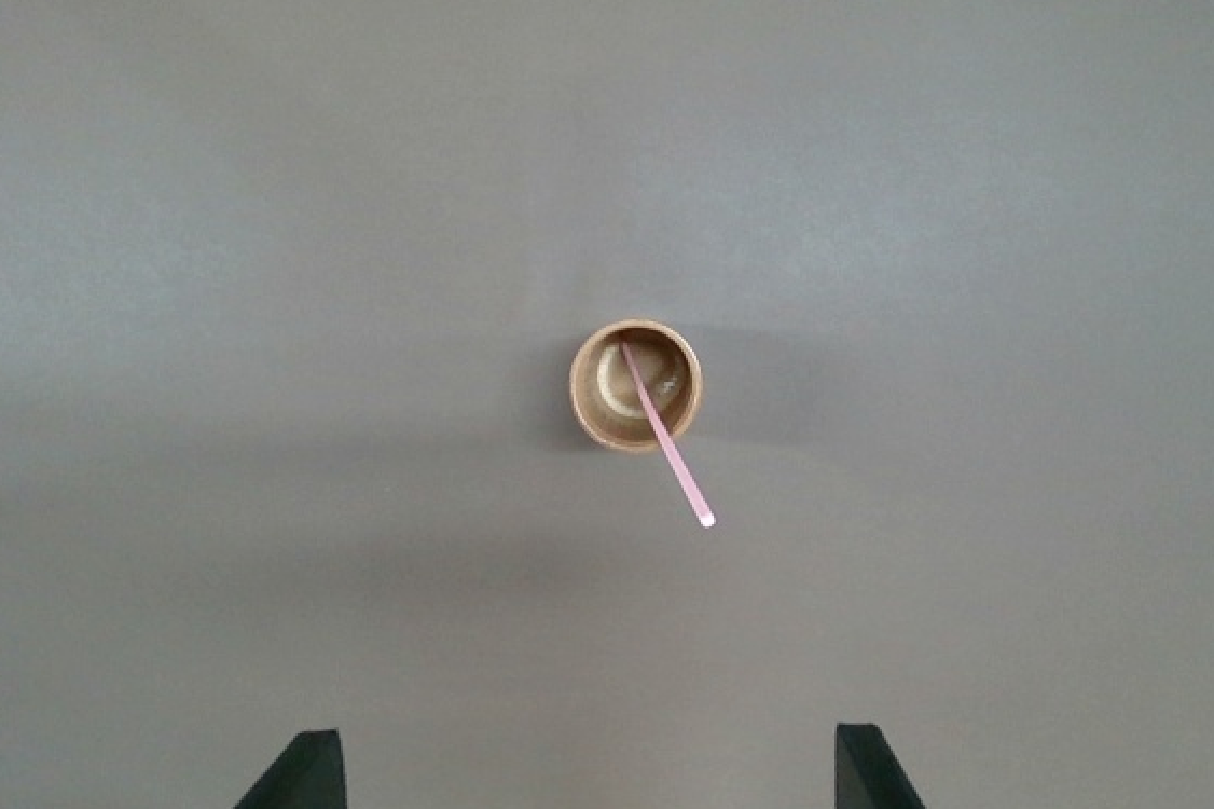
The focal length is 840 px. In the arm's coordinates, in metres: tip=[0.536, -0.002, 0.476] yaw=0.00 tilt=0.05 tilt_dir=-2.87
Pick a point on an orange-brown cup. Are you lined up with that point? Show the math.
Orange-brown cup: at (604, 395)
Going straight down, the gripper lands at: (654, 448)
Gap right in the image ≈ -0.036 m
Gap up in the image ≈ 0.033 m
Image right, in the arm's axes = (cos(yaw), sin(yaw)) = (cos(0.00), sin(0.00)) = (1.000, 0.000)
Image up, in the arm's axes = (-sin(yaw), cos(yaw)) = (0.000, 1.000)
Move = gap right * image right + gap up * image up = -0.036 * (1.000, 0.000) + 0.033 * (0.000, 1.000) = (-0.036, 0.033) m
Target = tip + move = (0.536, -0.002) + (-0.036, 0.033) = (0.500, 0.031) m
Distance to move = sqrt((-0.036)^2 + 0.033^2) = 0.049 m
Lined up (within 0.02 m)? 0.049 >= 0.02, so no
